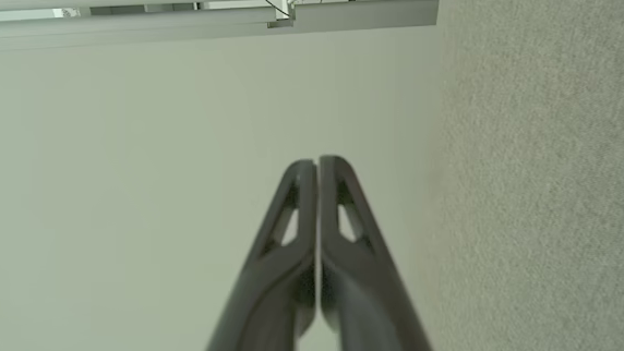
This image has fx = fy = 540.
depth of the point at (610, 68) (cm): 19.9
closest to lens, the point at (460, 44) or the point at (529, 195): point at (529, 195)
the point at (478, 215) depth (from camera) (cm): 33.7
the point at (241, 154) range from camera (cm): 84.1
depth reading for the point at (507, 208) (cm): 29.3
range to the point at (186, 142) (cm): 81.8
